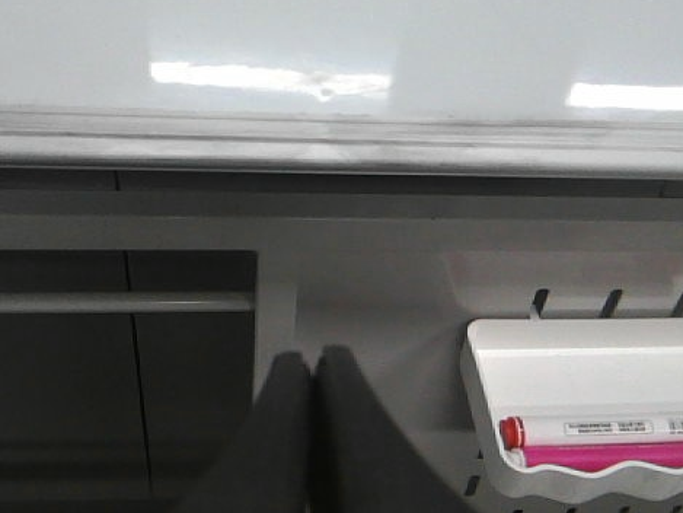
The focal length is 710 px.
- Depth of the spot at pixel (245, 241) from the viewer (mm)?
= 316
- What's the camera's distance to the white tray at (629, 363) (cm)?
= 37.5
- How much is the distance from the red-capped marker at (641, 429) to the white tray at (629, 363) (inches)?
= 1.4
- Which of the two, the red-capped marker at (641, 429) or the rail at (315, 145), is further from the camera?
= red-capped marker
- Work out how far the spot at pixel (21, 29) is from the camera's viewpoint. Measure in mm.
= 240
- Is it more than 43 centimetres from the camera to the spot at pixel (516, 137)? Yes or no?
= No.
